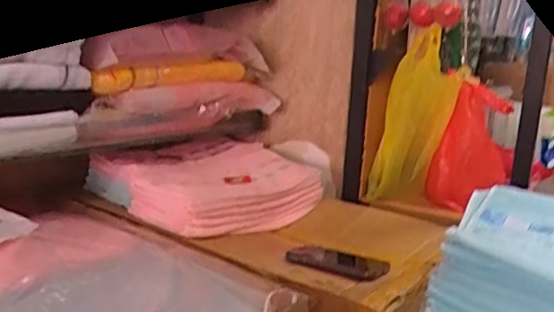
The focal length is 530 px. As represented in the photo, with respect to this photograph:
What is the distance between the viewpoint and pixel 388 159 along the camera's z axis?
1143mm

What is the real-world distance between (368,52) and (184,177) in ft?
1.503

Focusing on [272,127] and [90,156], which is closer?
[90,156]

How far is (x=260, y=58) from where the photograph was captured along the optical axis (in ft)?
3.777

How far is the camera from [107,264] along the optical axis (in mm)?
752

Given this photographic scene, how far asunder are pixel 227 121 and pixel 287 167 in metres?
0.162

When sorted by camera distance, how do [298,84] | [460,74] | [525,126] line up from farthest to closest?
[298,84] > [460,74] > [525,126]

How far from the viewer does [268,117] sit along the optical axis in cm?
118.3

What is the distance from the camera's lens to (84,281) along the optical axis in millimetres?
708

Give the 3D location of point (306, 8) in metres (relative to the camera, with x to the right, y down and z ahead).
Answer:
(0.060, -0.306, 1.102)

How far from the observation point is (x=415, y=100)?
1096 mm

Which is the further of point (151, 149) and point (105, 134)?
point (151, 149)

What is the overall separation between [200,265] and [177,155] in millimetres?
441

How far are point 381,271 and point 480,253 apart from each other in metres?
0.276

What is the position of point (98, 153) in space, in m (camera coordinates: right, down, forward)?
(-0.349, -0.004, 1.036)

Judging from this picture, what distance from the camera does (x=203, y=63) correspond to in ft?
3.585

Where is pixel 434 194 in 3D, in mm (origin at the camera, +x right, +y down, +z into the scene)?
(338, 82, 1139)

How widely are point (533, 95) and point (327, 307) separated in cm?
55.0

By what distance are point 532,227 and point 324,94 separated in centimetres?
62.9

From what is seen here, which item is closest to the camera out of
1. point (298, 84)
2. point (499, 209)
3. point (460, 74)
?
point (499, 209)

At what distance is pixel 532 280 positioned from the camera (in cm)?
48.3

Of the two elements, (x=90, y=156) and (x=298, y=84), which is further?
(x=298, y=84)

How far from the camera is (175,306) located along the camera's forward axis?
0.668 metres
